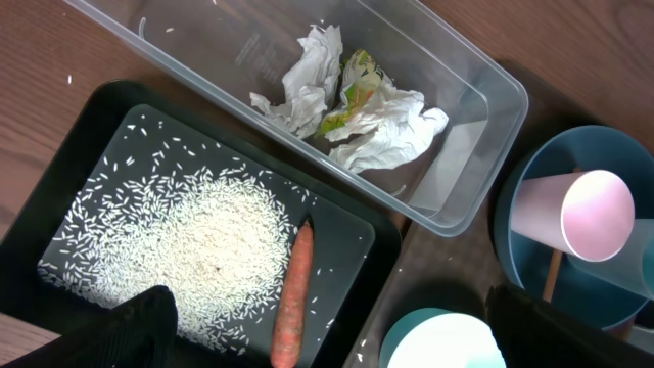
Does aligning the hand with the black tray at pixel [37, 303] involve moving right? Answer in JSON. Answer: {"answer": false}
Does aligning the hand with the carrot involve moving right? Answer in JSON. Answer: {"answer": false}
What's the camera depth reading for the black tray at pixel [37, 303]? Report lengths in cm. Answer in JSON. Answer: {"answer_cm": 25.5}
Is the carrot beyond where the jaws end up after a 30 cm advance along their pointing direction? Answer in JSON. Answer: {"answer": false}
